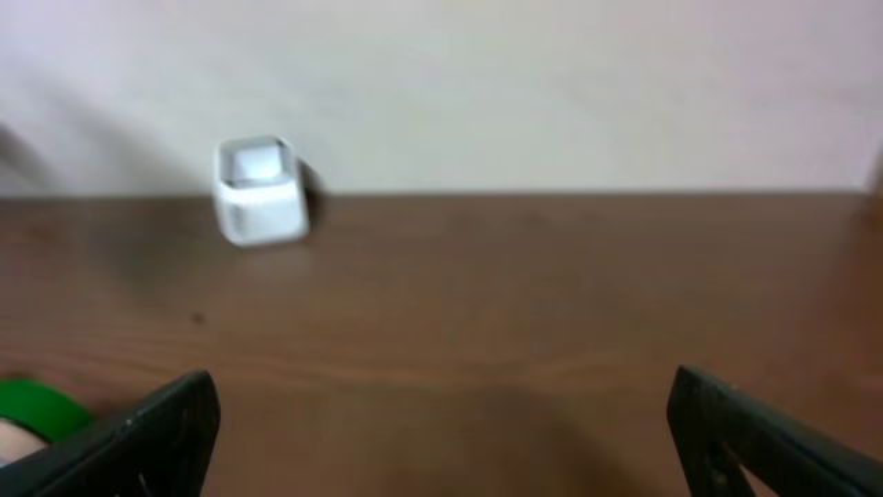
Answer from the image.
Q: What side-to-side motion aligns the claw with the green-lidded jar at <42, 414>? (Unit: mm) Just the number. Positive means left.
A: 211
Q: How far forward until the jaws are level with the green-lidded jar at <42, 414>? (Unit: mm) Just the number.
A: 104
